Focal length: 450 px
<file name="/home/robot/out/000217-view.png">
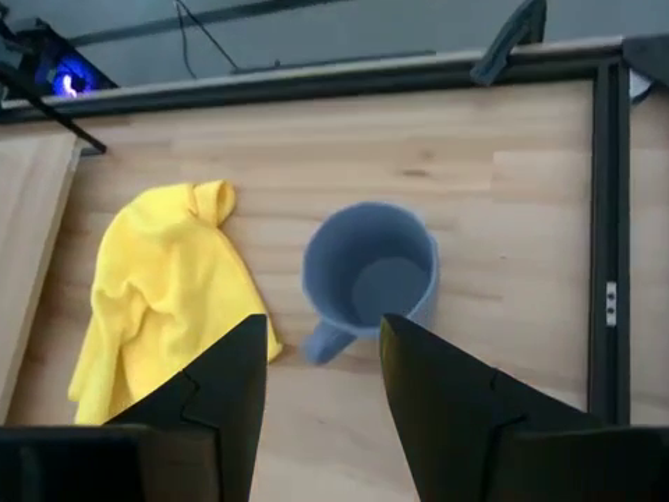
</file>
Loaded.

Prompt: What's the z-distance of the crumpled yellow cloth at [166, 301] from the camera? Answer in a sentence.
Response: The crumpled yellow cloth at [166, 301] has a depth from the camera of 40.3 cm.

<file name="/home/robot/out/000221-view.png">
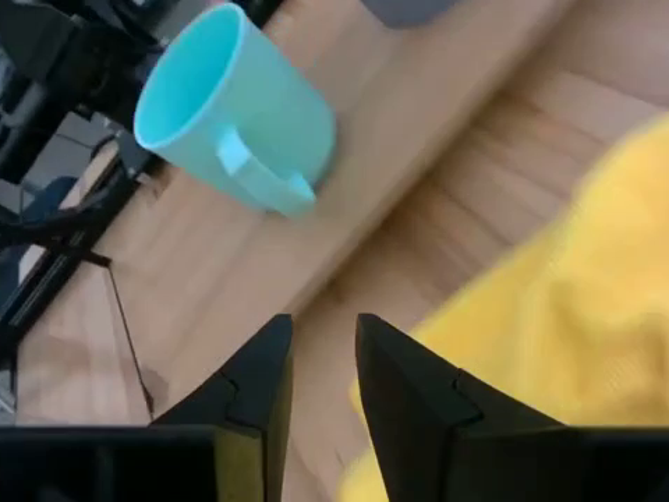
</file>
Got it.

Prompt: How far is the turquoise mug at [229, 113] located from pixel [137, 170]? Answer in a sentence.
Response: Taking depth into account, the turquoise mug at [229, 113] and pixel [137, 170] are 33.0 cm apart.

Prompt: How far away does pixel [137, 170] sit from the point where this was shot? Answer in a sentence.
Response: From the lens, pixel [137, 170] is about 48.5 cm away.

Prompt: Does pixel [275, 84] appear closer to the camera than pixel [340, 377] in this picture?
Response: Yep

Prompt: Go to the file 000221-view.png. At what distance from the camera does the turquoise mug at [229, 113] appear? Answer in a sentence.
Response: The camera sees the turquoise mug at [229, 113] at a depth of 20.4 cm.

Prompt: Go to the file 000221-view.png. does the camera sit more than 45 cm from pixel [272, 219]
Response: Nope

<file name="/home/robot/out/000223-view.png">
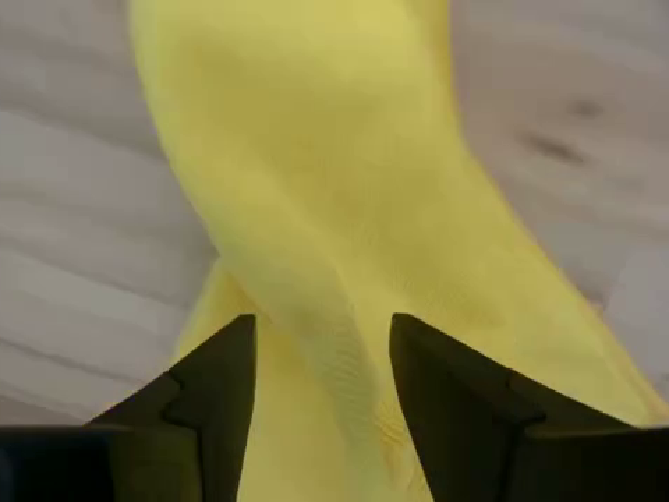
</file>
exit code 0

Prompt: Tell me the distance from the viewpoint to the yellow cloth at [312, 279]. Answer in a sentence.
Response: The camera depth at the yellow cloth at [312, 279] is 16.6 cm.

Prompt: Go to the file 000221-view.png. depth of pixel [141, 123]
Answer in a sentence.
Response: Pixel [141, 123] appears at a camera distance of 23.5 cm.

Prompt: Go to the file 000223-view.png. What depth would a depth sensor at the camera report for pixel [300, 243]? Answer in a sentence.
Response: The camera sees pixel [300, 243] at a depth of 16.7 cm.

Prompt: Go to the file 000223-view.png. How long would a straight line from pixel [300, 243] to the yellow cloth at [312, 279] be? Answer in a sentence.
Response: The distance separating pixel [300, 243] and the yellow cloth at [312, 279] is roughly 1.4 cm.

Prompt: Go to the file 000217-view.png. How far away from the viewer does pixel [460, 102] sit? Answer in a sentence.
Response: The camera sees pixel [460, 102] at a depth of 41.3 cm.

